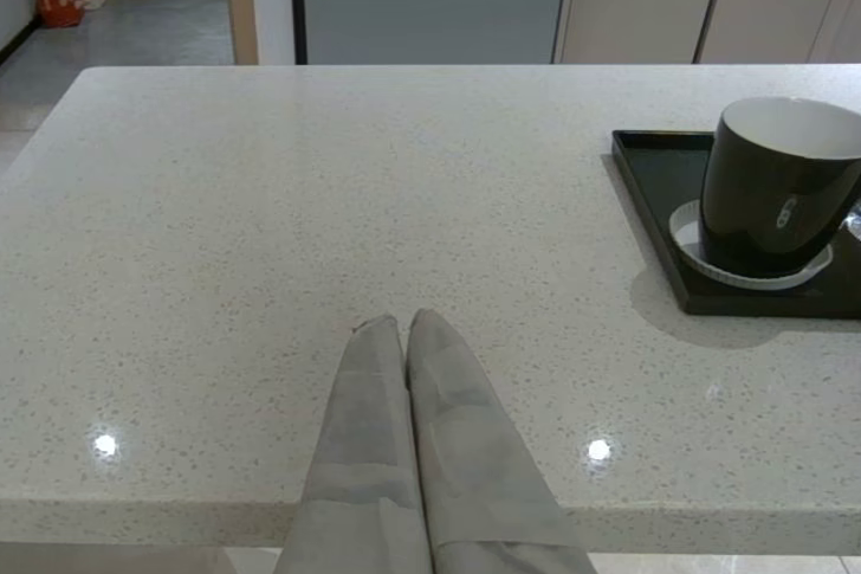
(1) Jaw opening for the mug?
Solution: approximately 8.4 centimetres
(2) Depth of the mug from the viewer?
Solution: approximately 44.0 centimetres
